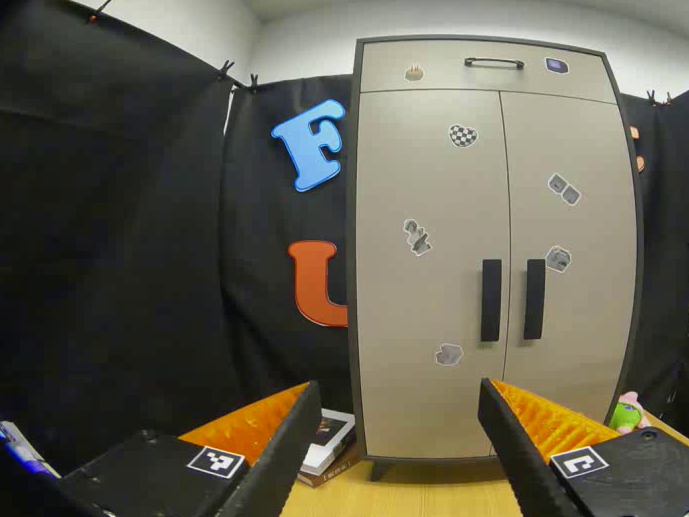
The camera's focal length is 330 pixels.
At which pixel can you see the shoe cabinet, and how far away, in cm? -> (493, 253), 47.2 cm
So is pixel (323, 378) further from the camera than 200 cm, would you say? (Y/N) -> N
